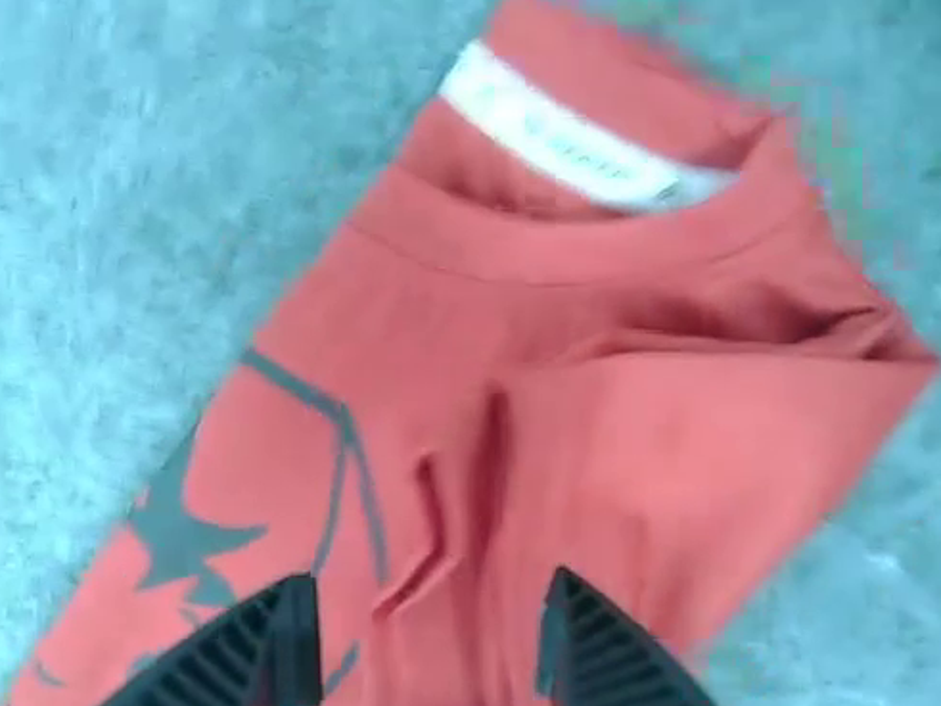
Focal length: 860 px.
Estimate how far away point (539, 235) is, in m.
0.194
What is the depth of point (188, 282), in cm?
21.7
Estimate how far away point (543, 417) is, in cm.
18.3
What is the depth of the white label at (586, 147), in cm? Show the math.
True span ≈ 6.3 cm
Opposite edges: (447, 76), (694, 203)
Span in the image = √((694 − 447)² + (203 − 76)²) = 278 px
Depth = focal length × true span / span in the image = 860 × 6.3 / 278 = 19.5 cm
